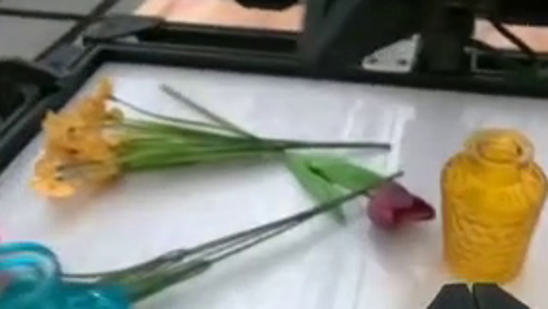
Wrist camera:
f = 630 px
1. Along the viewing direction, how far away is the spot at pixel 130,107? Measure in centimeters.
It's about 66.0 cm away.
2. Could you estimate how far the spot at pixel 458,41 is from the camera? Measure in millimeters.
The depth is 623 mm.
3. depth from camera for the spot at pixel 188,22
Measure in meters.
0.789 m from the camera.
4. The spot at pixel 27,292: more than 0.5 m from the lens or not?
nope
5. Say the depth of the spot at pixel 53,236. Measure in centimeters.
The camera is 51.9 cm from the spot at pixel 53,236.
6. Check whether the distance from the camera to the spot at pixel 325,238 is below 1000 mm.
yep
